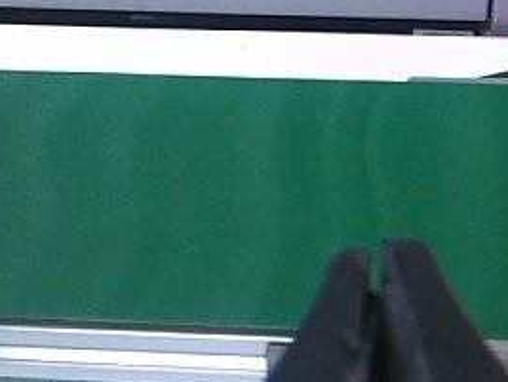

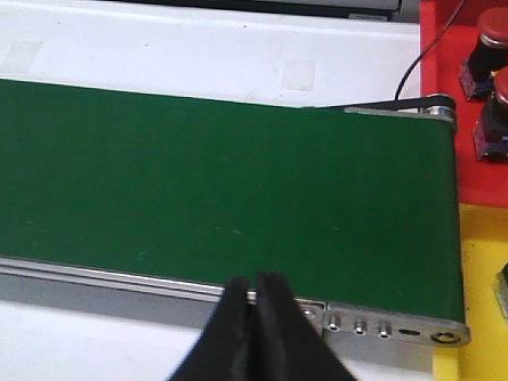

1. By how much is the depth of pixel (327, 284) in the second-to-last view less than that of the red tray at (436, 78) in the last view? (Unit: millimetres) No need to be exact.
369 millimeters
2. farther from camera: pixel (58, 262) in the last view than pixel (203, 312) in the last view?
No
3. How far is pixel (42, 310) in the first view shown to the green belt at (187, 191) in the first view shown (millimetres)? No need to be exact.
Approx. 67 millimeters
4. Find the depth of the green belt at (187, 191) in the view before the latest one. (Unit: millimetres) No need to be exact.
Approx. 335 millimeters
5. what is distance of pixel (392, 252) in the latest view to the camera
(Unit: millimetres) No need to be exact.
Approx. 340 millimeters
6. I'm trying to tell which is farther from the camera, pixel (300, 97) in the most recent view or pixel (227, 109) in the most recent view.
Pixel (300, 97) in the most recent view
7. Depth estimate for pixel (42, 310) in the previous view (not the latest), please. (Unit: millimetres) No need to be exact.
Approx. 291 millimeters
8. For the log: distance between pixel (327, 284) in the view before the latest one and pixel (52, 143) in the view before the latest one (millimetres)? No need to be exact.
Approx. 277 millimeters
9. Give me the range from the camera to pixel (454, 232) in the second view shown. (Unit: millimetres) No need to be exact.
Approx. 347 millimeters
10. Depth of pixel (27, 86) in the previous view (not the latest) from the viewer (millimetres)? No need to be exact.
Approx. 406 millimeters
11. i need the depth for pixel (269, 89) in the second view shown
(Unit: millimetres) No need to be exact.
Approx. 518 millimeters
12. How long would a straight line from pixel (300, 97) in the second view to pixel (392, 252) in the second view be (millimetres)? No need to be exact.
Approx. 214 millimeters
